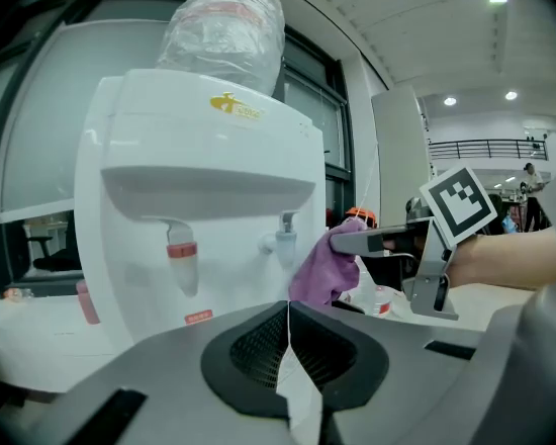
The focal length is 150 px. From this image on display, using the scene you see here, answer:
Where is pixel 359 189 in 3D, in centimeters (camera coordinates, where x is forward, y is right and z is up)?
(129.3, 75.2, 31.1)

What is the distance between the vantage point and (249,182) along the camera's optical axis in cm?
16.9

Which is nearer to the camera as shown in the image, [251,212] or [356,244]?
[356,244]

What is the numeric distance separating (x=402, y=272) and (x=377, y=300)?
2.189 feet

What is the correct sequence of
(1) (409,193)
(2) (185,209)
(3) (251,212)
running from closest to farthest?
(2) (185,209)
(3) (251,212)
(1) (409,193)

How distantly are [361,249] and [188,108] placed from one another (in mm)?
228

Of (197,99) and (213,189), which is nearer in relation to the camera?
(197,99)

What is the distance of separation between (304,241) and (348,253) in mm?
71

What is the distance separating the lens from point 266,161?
15.9cm

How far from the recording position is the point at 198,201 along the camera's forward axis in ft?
0.508

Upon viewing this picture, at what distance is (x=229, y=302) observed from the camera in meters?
0.179

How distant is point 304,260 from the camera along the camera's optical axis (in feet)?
0.763

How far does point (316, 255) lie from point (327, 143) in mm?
1330

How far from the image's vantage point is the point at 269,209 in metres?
0.207

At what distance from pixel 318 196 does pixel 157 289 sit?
24.0 centimetres

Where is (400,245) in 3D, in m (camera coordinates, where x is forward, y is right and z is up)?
(0.133, 0.130, -0.024)

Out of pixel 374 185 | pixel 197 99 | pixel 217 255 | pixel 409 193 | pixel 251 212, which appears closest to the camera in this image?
pixel 197 99

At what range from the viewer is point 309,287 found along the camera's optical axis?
7.95 inches

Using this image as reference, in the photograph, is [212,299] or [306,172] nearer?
[212,299]

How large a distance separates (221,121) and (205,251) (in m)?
0.136

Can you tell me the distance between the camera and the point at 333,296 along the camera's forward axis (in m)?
0.192

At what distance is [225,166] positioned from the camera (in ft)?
0.440

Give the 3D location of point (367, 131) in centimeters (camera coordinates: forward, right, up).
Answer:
(117.3, 82.0, 85.2)
